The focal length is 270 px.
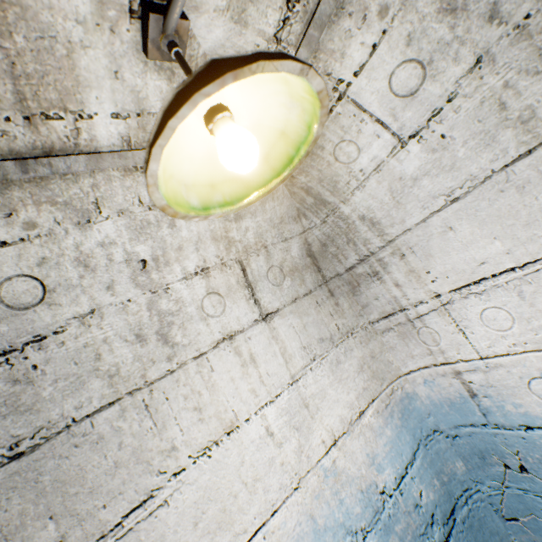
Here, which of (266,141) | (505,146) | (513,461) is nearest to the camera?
(266,141)

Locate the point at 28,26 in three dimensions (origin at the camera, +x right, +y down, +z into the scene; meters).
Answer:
(-0.55, -0.56, 0.62)

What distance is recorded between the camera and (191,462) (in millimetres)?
1005

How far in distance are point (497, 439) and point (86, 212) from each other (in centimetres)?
205

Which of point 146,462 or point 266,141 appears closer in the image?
point 266,141

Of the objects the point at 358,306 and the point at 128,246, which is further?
the point at 358,306

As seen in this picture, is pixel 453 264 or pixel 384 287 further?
pixel 384 287

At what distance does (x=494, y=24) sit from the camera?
79 cm

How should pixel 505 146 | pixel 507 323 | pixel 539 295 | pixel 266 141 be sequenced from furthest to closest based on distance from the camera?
1. pixel 507 323
2. pixel 539 295
3. pixel 505 146
4. pixel 266 141

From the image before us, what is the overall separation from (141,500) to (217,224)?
3.49ft

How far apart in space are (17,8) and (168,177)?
1.48 feet

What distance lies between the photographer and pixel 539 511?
4.19 feet

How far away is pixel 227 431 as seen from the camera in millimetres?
1098

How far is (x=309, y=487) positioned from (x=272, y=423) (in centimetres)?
29

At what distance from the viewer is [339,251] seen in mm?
1599

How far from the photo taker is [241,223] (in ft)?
4.44

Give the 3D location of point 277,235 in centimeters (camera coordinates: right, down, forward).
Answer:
(4, -20, 150)

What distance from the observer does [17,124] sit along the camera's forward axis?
73 cm

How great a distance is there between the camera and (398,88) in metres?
0.99

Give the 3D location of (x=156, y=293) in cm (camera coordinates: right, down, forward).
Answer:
(-47, 9, 112)

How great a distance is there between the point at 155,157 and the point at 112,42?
492 millimetres

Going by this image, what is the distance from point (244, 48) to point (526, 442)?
6.51 feet

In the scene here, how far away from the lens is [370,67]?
3.17 ft
